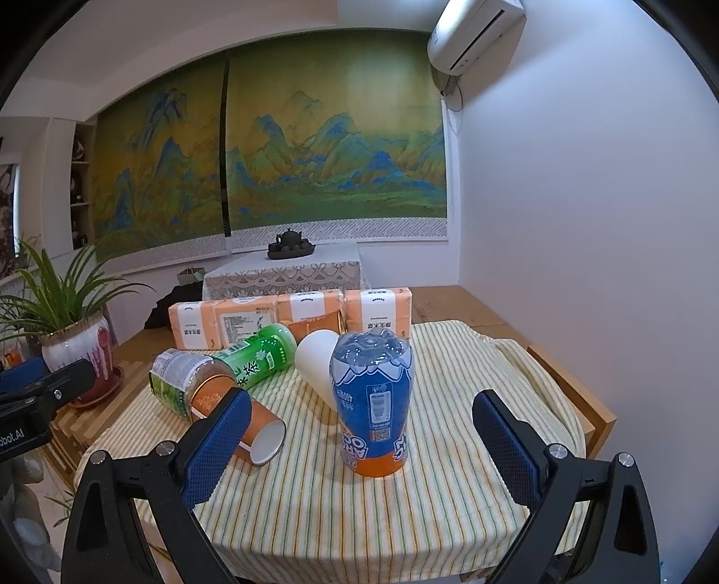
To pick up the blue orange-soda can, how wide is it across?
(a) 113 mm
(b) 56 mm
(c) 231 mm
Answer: b
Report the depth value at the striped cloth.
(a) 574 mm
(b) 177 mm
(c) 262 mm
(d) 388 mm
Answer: b
